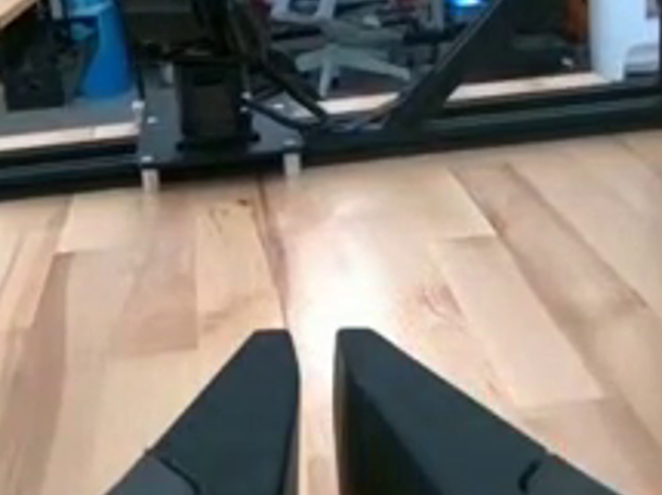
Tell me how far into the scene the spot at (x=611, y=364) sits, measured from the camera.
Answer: approx. 47.6 cm
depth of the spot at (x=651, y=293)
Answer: approx. 53.8 cm
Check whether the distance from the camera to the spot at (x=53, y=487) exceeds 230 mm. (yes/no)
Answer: yes
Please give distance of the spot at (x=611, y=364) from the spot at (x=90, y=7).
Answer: approx. 433.1 cm
